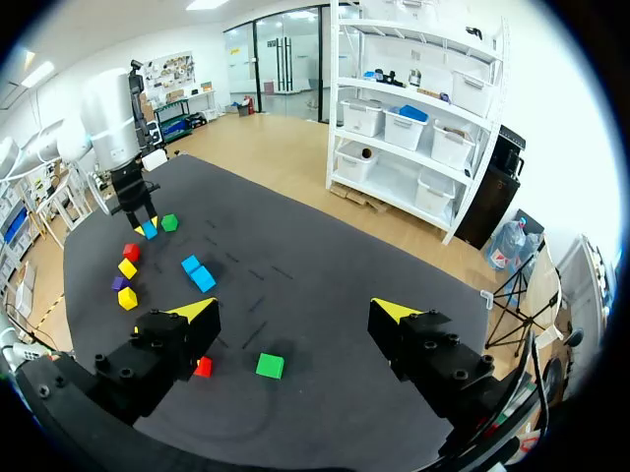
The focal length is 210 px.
Input: Checking: how far is the spot at pixel x=163, y=296 from my camera right now in feet? Leave out the unit.
Output: 1
Input: For the log: distance between the spot at pixel x=283, y=225 and the spot at pixel x=245, y=139 in feet? Leave out the unit.
Output: 9
Input: In this picture, how far from the camera is the spot at pixel x=245, y=139 in feet? Leave out the unit.
Output: 9
Input: How far is the spot at pixel x=163, y=296 to the spot at pixel x=414, y=186 in feet? Leave out the unit.
Output: 6
